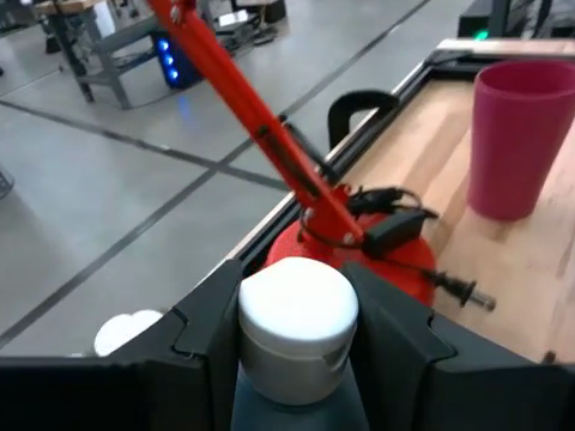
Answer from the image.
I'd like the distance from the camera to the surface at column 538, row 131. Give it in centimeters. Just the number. 32
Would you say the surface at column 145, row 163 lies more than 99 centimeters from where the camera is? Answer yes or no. yes
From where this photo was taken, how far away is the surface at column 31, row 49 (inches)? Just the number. 192
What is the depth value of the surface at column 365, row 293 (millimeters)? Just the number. 86
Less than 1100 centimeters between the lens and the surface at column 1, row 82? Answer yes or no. yes
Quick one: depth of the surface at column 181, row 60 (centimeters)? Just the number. 307
